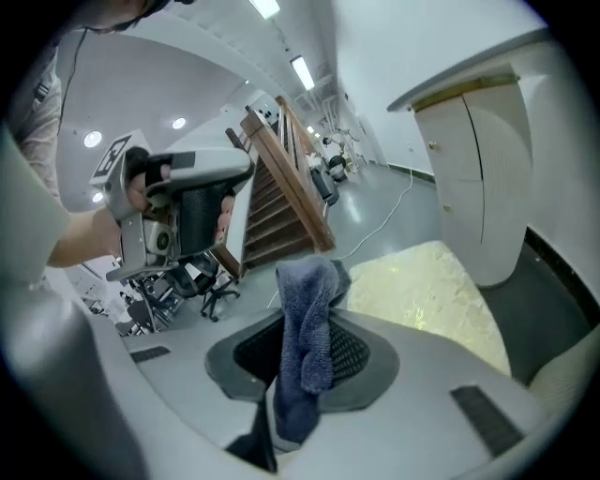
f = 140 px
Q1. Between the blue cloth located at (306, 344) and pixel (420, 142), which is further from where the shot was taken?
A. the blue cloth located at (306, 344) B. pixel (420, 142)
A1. B.

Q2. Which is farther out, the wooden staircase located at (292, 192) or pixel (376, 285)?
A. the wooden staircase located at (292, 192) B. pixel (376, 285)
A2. A.

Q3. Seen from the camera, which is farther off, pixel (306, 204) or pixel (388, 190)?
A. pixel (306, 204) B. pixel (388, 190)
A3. B.

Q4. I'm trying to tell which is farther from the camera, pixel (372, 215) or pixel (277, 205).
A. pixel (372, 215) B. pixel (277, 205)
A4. B.

